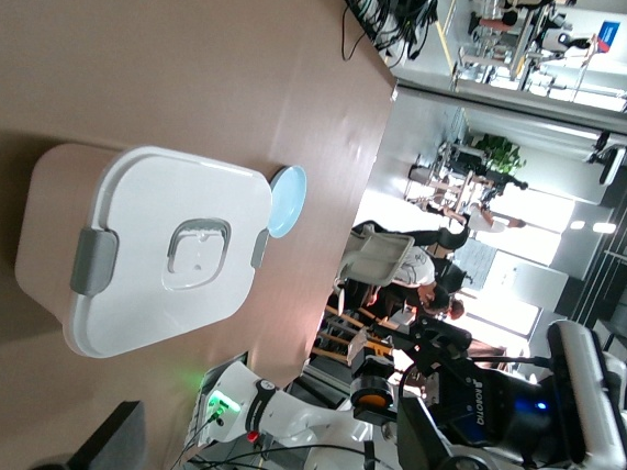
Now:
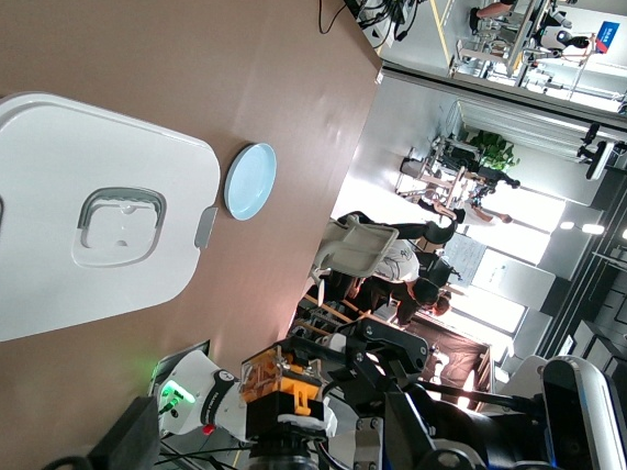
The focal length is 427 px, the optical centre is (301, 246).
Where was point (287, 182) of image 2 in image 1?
[314, 199]
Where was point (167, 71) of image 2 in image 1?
[217, 109]
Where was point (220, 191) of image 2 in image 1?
hidden
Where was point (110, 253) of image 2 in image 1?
[188, 276]
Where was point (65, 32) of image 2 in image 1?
[141, 84]
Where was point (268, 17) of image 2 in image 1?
[299, 51]
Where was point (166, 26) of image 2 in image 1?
[217, 70]
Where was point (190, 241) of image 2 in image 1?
[247, 261]
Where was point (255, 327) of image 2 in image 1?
[286, 338]
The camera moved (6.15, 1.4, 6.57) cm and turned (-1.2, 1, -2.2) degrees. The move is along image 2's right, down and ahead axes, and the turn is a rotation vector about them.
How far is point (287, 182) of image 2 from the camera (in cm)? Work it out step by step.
Same point in image 1: (314, 199)
Lens distortion: small
With the camera's turn undone = (314, 199) rotated by (1.2, -1, 2.2) degrees = (309, 190)
Parallax in x = 309 - 287 = 22 px
Pixels from centre = 309 - 301 = 8 px
Depth = (focal length · move right - pixels from centre · move ahead) / parallax = (427 · 6.15 - 8 · 6.57) / 22 = (2626.05 - 52.56) / 22 = 2573.49 / 22 = 117.0 cm
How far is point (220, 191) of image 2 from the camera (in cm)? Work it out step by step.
Same point in image 1: hidden, so can't triangulate
Estimated depth ≈ 91.9 cm
